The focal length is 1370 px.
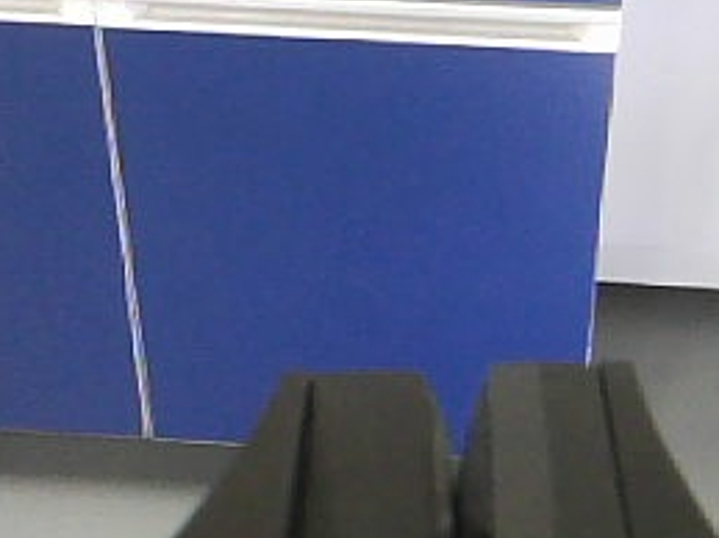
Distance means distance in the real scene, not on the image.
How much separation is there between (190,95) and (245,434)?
0.352 meters

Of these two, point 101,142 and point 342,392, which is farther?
point 101,142

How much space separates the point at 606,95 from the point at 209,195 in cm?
32.6

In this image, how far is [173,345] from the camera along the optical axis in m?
1.203

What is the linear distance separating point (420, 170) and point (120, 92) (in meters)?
0.237

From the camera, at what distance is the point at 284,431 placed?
0.342 feet

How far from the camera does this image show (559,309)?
3.696ft

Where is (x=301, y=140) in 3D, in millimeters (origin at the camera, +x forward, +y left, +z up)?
(1060, 45, 100)

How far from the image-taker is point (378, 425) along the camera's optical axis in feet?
0.349

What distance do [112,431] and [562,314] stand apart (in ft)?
1.392

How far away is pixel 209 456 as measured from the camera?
134.1 cm

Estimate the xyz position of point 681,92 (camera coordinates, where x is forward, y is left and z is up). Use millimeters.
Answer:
(1368, -328, 178)

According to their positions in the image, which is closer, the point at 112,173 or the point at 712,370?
the point at 112,173

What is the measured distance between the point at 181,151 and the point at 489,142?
0.242 meters

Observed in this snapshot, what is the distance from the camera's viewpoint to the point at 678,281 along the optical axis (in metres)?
1.502

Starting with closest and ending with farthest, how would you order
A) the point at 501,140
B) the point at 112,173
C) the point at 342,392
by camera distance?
the point at 342,392 < the point at 501,140 < the point at 112,173

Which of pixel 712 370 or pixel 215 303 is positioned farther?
pixel 712 370

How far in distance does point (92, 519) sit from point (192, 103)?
0.430m

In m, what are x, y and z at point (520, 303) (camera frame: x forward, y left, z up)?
(1.127, -0.133, -0.029)

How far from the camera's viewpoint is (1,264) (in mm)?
1172

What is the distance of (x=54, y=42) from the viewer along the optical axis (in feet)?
3.404

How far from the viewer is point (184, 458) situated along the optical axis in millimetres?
1334

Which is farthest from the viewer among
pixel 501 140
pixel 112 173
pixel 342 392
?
pixel 112 173
